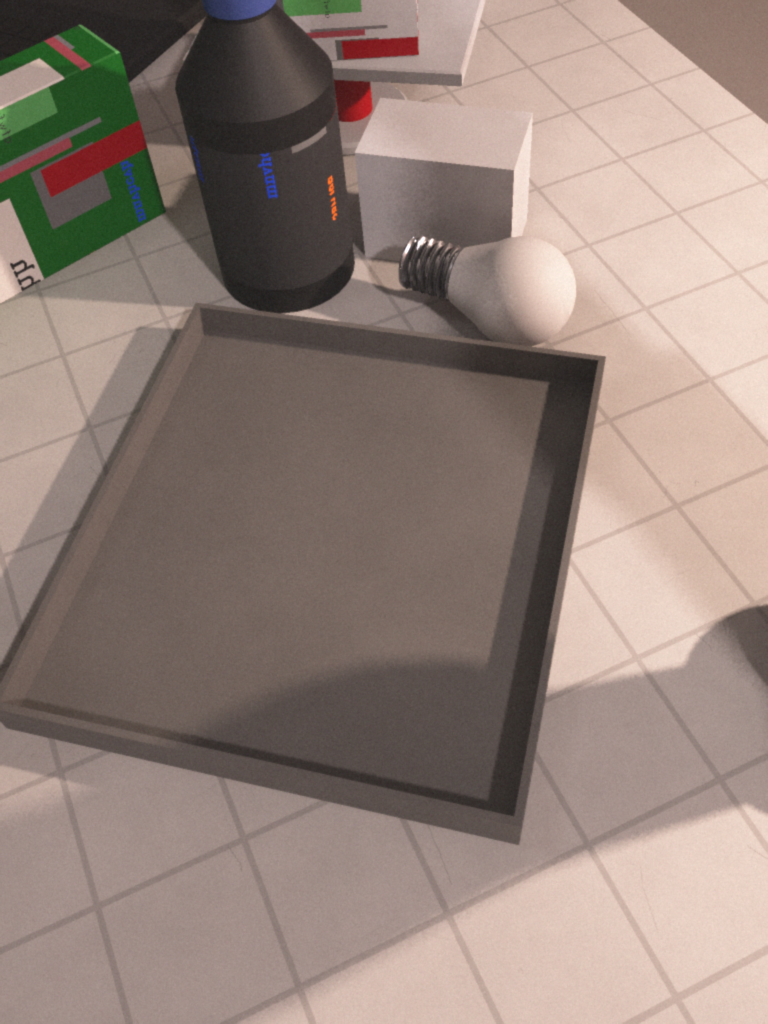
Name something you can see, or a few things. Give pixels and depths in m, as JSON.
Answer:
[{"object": "tray", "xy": [326, 568], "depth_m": 0.415}]

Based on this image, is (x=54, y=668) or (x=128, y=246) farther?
(x=128, y=246)

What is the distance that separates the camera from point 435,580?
1.338 feet

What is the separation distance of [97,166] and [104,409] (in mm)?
131

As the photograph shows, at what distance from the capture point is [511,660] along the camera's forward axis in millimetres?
385

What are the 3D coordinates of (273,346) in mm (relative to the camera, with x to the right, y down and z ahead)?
(-52, -79, 491)

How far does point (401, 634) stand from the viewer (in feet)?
1.295

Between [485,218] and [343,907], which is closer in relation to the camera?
[343,907]

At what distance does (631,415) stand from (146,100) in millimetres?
369

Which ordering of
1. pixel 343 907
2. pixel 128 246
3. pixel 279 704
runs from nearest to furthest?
pixel 343 907 < pixel 279 704 < pixel 128 246

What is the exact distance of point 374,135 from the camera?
1.594 feet

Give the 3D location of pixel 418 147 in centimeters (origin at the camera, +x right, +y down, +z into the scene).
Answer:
(1.6, -16.9, 47.8)

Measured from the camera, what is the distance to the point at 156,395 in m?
0.458

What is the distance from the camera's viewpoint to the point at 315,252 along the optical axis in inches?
19.08

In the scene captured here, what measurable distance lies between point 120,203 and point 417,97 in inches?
7.55

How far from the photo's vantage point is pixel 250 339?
19.47 inches

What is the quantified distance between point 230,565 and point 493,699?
0.394 ft

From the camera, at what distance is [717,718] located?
369mm
